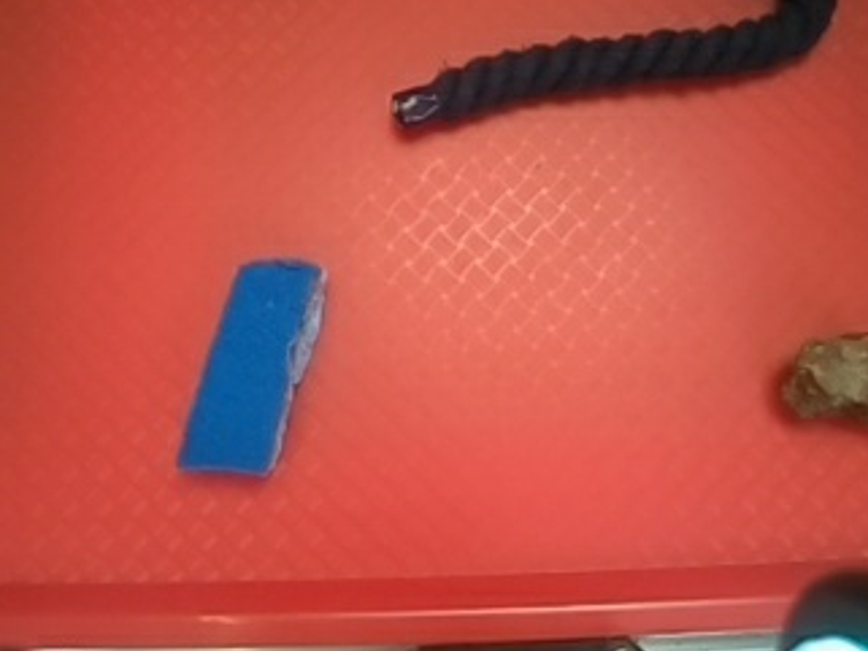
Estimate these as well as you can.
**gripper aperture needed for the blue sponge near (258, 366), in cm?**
2.9 cm.

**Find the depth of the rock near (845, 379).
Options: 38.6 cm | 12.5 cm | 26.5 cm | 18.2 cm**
26.5 cm

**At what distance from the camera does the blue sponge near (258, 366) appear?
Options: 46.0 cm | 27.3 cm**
27.3 cm

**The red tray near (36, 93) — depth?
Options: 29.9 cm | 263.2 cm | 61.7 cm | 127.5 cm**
29.9 cm

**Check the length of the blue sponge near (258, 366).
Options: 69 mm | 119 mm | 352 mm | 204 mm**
69 mm

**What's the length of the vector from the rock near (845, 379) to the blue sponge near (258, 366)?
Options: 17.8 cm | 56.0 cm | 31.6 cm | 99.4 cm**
17.8 cm

